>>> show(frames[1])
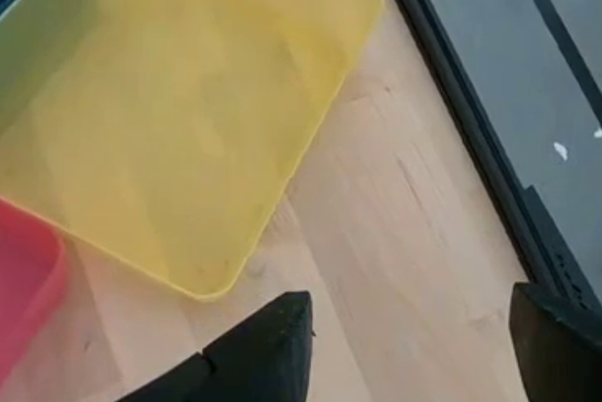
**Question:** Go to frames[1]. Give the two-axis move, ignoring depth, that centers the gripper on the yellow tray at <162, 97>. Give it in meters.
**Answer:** 0.15 to the left and 0.00 up

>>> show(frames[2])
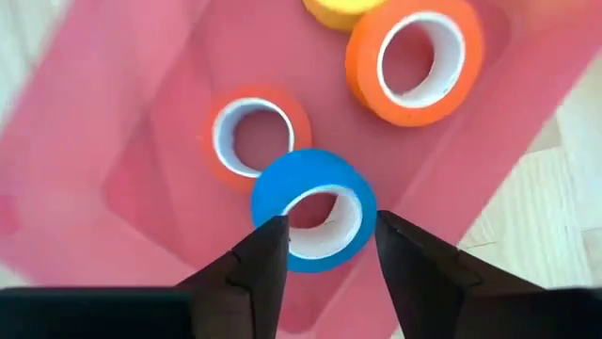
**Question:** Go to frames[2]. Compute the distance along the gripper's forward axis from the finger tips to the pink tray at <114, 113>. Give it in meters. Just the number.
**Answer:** 0.10

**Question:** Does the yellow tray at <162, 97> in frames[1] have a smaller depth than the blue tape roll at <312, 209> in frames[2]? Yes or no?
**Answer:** No.

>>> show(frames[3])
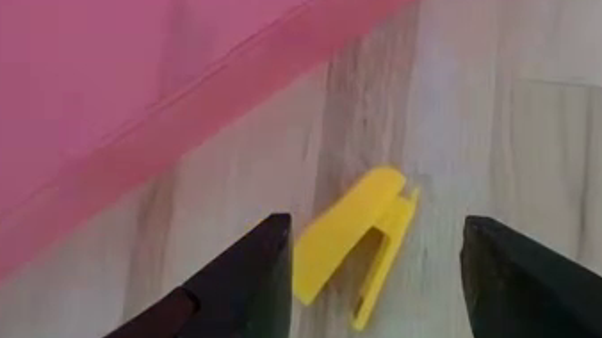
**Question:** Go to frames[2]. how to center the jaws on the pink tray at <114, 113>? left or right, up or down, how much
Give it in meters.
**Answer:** 0.13 to the left and 0.02 up

